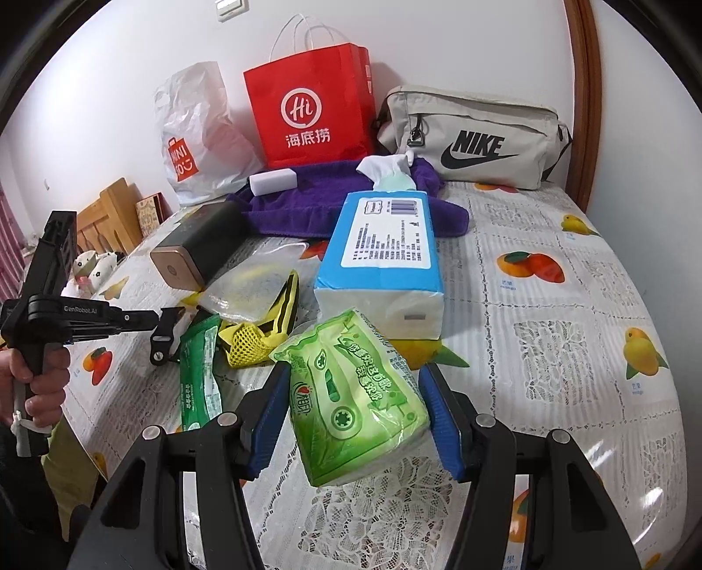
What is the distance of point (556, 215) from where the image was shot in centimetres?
33.1

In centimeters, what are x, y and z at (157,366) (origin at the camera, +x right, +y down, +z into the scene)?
(-20.4, 7.0, 21.5)

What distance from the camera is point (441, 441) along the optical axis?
80mm

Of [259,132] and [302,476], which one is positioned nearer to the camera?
[302,476]

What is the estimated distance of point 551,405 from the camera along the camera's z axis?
14.5 cm

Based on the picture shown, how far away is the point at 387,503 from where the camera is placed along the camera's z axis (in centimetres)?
12.2

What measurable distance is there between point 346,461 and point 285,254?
8.64 inches

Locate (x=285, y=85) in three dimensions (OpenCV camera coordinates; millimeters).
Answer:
(-135, -404, 383)

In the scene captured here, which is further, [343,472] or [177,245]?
[177,245]

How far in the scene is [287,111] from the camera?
42.3 cm

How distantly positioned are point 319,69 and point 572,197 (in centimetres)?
64.0

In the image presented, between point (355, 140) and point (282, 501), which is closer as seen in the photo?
point (282, 501)

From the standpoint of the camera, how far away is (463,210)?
303mm

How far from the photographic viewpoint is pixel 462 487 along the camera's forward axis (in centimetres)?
12.1

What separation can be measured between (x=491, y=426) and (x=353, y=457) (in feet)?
0.165

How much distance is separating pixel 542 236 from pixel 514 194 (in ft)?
0.471

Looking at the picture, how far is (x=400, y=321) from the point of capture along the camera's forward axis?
19.5 cm
